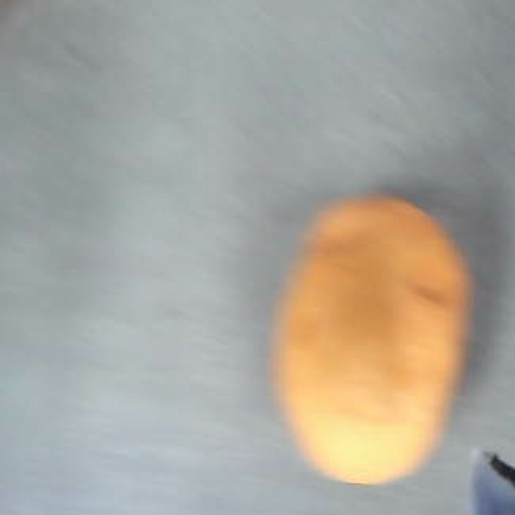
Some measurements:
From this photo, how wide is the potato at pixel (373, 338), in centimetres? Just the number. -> 6.2
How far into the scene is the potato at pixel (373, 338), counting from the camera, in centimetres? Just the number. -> 21.5
